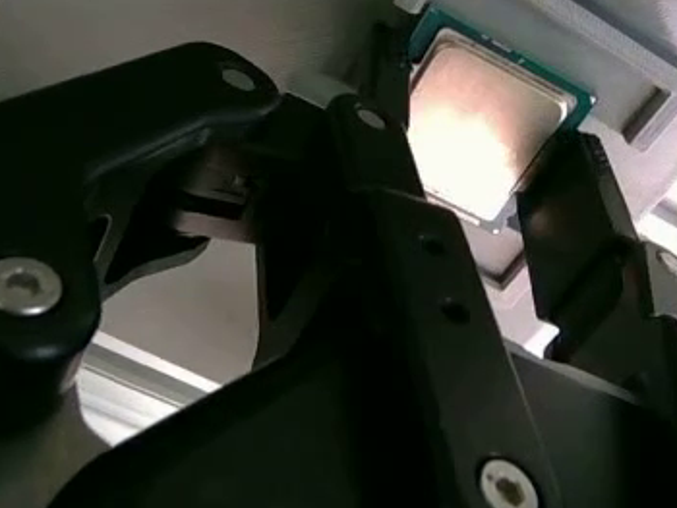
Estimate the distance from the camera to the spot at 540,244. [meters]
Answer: 0.144 m
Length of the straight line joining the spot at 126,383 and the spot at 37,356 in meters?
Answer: 0.165 m
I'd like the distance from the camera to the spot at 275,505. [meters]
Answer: 0.064 m
